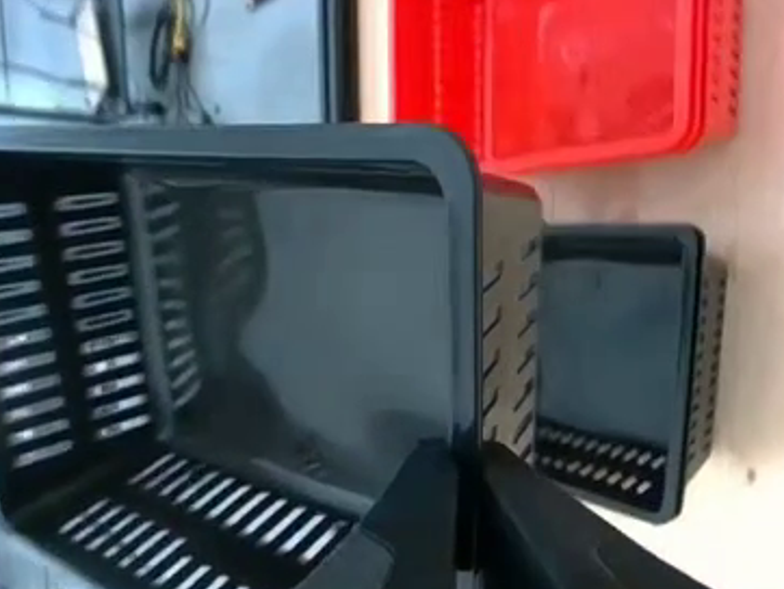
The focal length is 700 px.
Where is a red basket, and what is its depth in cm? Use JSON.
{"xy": [566, 55], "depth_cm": 33.4}
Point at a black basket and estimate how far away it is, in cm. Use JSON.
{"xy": [635, 282], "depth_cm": 31.8}
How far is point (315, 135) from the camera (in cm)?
10.1
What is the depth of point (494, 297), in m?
0.114
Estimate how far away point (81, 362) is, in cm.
20.5
